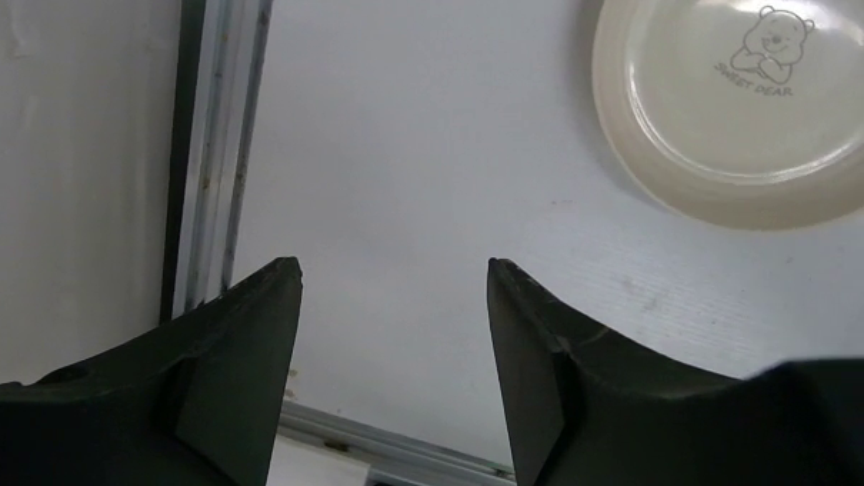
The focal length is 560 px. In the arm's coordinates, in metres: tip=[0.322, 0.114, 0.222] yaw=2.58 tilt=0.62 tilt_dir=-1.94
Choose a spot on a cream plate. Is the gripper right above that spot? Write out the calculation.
Cream plate: pixel (729, 43)
Spot straight below the gripper: (446, 142)
Error right in the picture ≈ 0.150 m
Error up in the picture ≈ 0.058 m
Picture right, in the arm's axes = (cos(yaw), sin(yaw)) = (cos(2.58), sin(2.58)) = (-0.846, 0.533)
Picture up, in the arm's axes = (-sin(yaw), cos(yaw)) = (-0.533, -0.846)
Move = error right · picture right + error up · picture up = 0.150 · (-0.846, 0.533) + 0.058 · (-0.533, -0.846) = (-0.158, 0.031) m
Goal = tip + move = (0.322, 0.114) + (-0.158, 0.031) = (0.164, 0.145) m
Distance to move = √((-0.158)² + 0.031²) = 0.161 m
Lined up (within 0.02 m)? 0.161 ≥ 0.02, so no
